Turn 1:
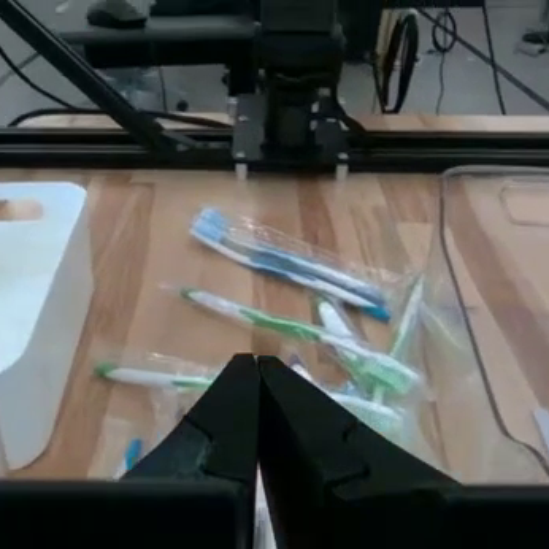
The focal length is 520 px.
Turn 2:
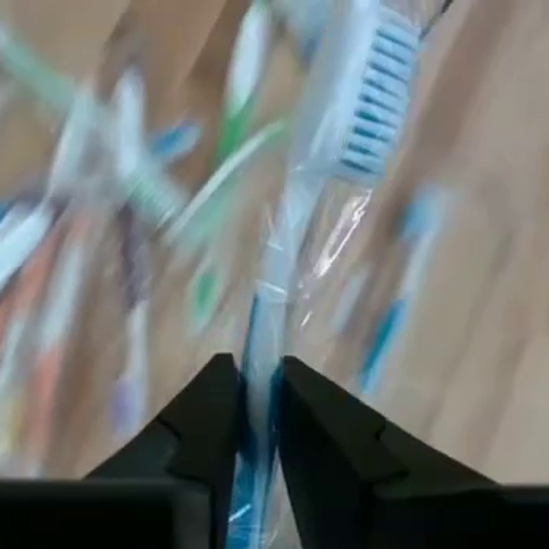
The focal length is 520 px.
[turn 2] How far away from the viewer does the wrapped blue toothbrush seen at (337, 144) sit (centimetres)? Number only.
10.1
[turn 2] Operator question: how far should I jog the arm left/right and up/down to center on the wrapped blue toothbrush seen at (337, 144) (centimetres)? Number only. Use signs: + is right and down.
[1.5, -4.7]
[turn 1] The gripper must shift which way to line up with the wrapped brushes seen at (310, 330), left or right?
right
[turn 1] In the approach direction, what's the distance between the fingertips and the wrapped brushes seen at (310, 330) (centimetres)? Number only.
22.0
